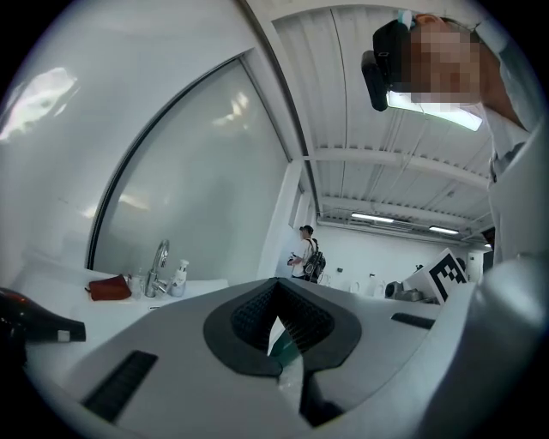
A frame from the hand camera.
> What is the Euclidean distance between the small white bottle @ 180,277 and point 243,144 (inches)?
~47.4 inches
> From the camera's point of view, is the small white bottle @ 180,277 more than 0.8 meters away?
no
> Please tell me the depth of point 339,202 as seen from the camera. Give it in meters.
~3.745 meters
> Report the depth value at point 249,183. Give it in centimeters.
~133.5 centimeters
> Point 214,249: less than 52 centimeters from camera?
no
